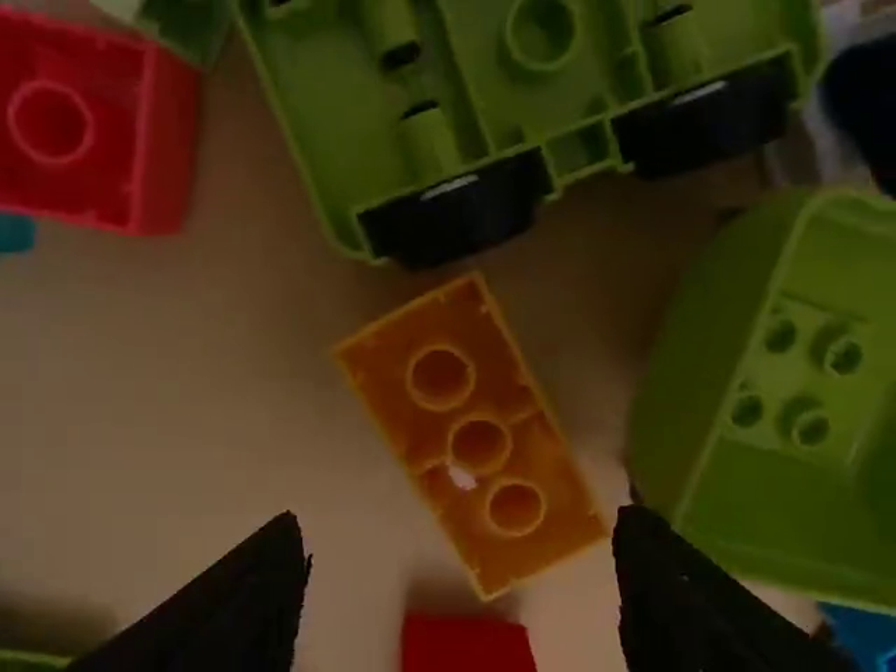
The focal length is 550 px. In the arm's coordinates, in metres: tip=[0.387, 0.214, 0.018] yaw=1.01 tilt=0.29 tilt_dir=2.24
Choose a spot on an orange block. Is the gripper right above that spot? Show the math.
Orange block: pixel (480, 483)
Going straight down, the gripper lands at: (452, 488)
Error right in the picture ≈ 0.005 m
Error up in the picture ≈ 0.001 m
Picture right, in the arm's axes = (cos(yaw), sin(yaw)) = (cos(1.01), sin(1.01)) = (0.532, 0.847)
Picture up, in the arm's axes = (-sin(yaw), cos(yaw)) = (-0.847, 0.532)
Move = error right × picture right + error up × picture up = 0.005 × (0.532, 0.847) + 0.001 × (-0.847, 0.532) = (0.002, 0.005) m
New position = tip + move = (0.387, 0.214) + (0.002, 0.005) = (0.389, 0.219) m
Distance to move = √(0.002² + 0.005²) = 0.005 m
Lined up (within 0.02 m)? 0.005 < 0.02, so yes
